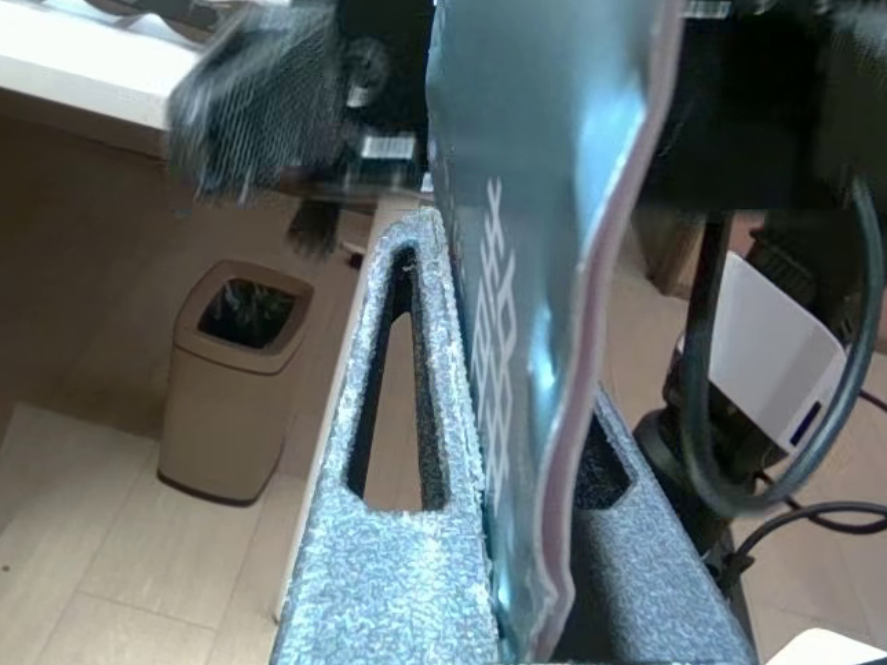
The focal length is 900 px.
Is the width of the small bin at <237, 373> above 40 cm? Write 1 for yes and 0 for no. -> 0
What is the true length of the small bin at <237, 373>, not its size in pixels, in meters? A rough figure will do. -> Around 0.36 m
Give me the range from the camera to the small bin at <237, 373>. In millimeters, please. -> Around 1199 mm
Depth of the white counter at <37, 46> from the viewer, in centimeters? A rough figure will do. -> Around 79 cm
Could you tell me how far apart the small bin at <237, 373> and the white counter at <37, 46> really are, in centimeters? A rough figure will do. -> Around 54 cm
